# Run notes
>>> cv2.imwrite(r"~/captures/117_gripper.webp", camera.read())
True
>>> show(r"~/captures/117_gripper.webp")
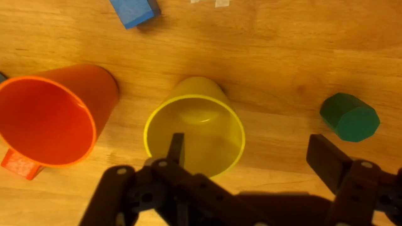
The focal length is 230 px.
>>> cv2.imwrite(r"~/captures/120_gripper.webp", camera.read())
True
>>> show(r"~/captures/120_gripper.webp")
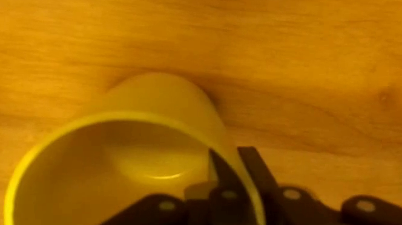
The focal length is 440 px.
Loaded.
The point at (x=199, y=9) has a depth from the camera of 8 inches.
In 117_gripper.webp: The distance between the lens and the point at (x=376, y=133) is 10 inches.
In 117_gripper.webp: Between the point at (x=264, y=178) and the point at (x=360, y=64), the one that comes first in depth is the point at (x=360, y=64).
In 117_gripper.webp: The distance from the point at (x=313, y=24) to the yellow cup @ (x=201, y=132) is 6 inches.
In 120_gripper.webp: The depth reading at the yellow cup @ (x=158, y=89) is 6 inches.
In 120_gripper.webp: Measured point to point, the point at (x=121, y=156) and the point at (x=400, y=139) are 5 inches apart.
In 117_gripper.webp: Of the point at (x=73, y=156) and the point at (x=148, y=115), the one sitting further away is the point at (x=148, y=115).
